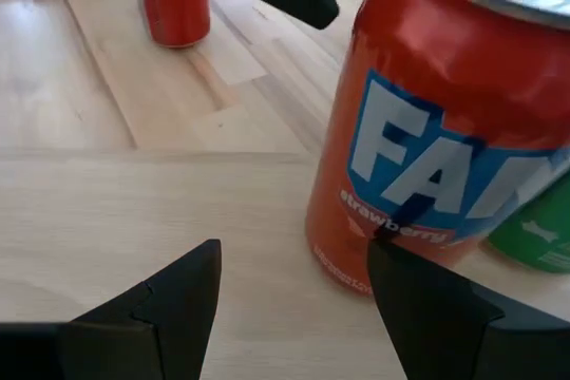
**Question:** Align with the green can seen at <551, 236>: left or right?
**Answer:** right

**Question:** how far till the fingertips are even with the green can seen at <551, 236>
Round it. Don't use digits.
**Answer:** one inch

